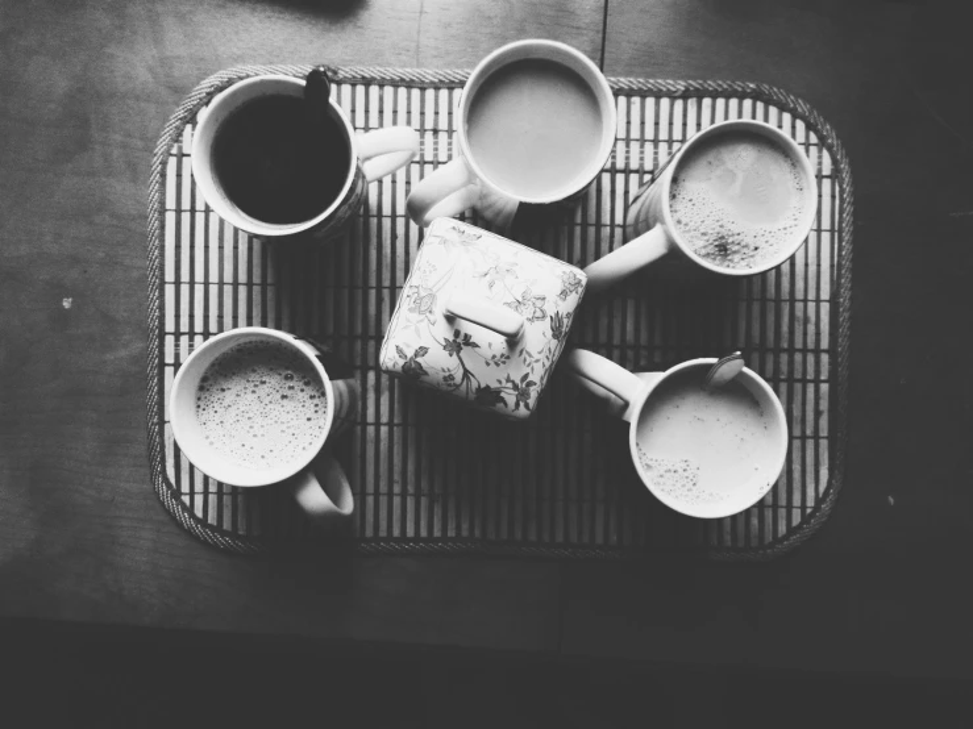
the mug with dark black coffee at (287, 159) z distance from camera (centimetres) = 46.0
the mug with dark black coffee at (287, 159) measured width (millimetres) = 85
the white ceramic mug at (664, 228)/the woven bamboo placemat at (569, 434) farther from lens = woven bamboo placemat
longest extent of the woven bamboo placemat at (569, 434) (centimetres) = 42.3
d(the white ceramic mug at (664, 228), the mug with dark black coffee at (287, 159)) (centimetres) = 20.5
